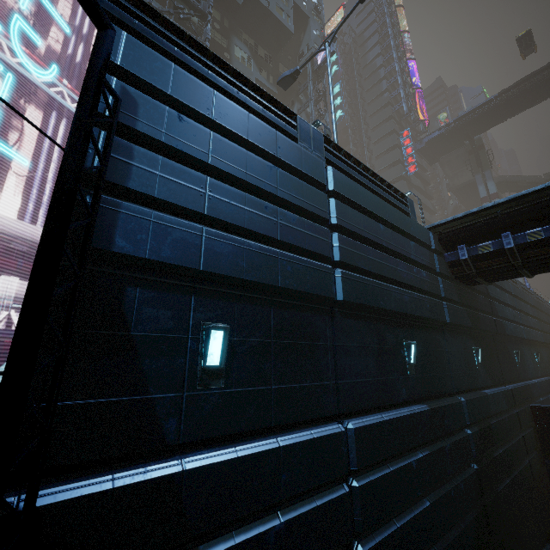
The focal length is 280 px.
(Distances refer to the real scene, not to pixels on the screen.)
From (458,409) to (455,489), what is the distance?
2.15m

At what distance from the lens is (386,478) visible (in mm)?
5531

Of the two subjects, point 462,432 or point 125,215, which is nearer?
point 125,215

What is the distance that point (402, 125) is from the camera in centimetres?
4862

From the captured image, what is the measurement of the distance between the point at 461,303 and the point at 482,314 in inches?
99.9

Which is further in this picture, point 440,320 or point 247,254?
point 440,320

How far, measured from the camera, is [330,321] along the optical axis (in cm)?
592

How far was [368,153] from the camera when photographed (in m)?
48.5

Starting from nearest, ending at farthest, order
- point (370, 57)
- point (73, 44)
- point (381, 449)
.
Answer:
point (73, 44) < point (381, 449) < point (370, 57)

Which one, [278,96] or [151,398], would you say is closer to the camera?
[151,398]

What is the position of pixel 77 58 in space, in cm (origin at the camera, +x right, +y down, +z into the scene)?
(-260, -286, 363)

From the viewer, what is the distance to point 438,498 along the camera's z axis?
6.55m

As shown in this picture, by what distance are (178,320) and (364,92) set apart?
204 feet

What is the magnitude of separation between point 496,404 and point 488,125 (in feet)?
158

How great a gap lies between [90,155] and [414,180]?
51415mm

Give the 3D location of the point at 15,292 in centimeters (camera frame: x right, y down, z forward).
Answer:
(-269, 18, 286)

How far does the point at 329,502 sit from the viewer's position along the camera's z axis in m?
4.50

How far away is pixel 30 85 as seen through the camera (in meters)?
3.24

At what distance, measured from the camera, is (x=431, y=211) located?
4853 cm

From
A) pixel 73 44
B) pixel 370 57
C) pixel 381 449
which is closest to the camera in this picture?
pixel 73 44

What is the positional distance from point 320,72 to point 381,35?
2916 cm

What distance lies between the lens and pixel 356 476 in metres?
5.19

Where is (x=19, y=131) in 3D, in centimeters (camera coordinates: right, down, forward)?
(-282, -159, 303)
